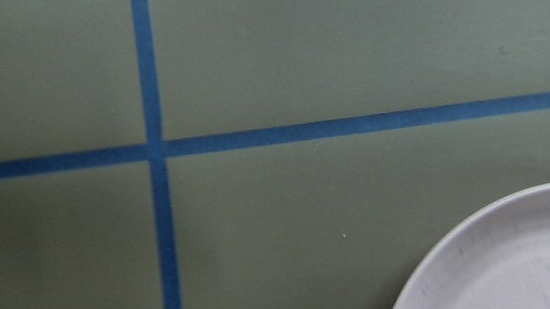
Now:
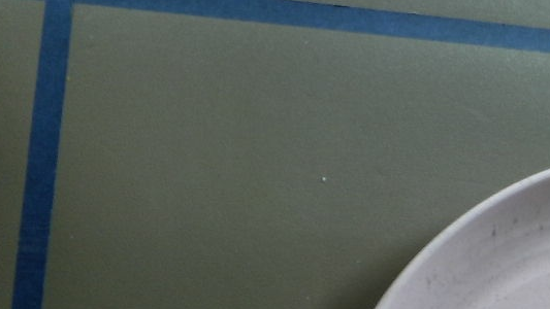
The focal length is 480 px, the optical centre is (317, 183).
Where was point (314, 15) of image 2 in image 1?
[316, 131]
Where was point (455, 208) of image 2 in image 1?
[434, 237]
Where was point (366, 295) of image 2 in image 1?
[386, 305]
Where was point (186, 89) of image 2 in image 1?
[245, 196]
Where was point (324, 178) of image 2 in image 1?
[344, 235]
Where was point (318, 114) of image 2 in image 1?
[331, 194]
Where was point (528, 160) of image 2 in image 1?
[478, 194]
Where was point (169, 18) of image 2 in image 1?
[225, 153]
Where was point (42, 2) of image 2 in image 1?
[146, 161]
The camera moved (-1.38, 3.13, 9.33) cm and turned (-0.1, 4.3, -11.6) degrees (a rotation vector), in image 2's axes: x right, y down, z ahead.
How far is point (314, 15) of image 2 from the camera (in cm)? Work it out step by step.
Same point in image 1: (316, 131)
Lens distortion: small
Corrected for the turn = (316, 131) rotated by (0.1, -4.3, 11.6) degrees = (291, 127)
Shift in y = 127 − 15 = 112 px
Pixels from centre = 127 − 183 = -56 px
Depth = (focal length × move down − pixels from centre × move ahead) / shift = (480 × 3.13 − (-56) × 9.33) / 112 = (1502.4 − (-522.48)) / 112 = 2024.88 / 112 = 18.1 cm
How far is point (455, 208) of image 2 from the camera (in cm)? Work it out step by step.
Same point in image 1: (434, 237)
Lens distortion: small
Corrected for the turn = (434, 237) rotated by (0.1, -4.3, 11.6) degrees = (384, 254)
Shift in x = 384 − 455 = -71 px
Pixels from centre = 384 − 317 = 67 px
Depth = (focal length × move right − pixels from centre × move ahead) / shift = (480 × (-1.38) − 67 × 9.33) / (-71) = (-662.4 − 625.11) / (-71) = -1287.51 / (-71) = 18.1 cm
